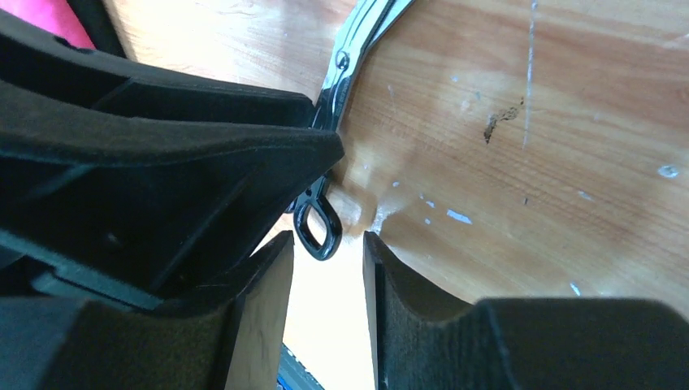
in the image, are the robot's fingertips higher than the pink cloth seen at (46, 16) No.
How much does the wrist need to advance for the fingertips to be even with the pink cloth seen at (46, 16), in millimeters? Estimated 174 millimeters.
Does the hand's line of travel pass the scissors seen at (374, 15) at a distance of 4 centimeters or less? No
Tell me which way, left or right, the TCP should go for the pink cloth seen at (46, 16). Left for the pink cloth seen at (46, 16).
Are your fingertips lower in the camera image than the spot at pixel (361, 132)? Yes.
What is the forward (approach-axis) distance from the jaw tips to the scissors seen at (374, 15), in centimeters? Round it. Something like 3 centimeters.
